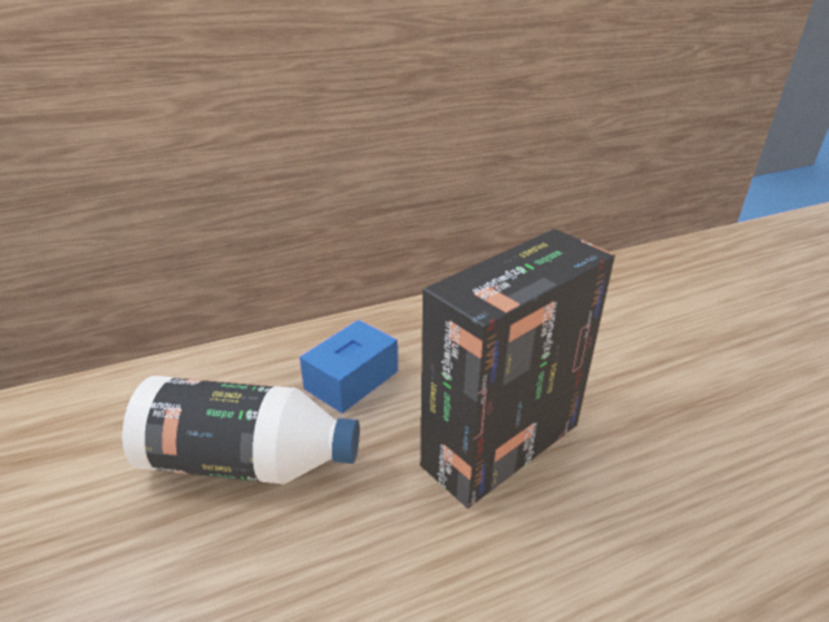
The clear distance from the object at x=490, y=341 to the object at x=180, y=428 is 4 centimeters.
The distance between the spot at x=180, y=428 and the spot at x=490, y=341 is 21 centimeters.
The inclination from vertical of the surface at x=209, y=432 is 42°.
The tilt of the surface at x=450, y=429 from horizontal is 90°.
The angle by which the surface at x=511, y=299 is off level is 1°.
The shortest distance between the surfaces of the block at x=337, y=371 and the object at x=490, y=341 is 8 centimeters.
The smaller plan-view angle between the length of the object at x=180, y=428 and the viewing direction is 83°.
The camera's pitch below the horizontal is 34°.
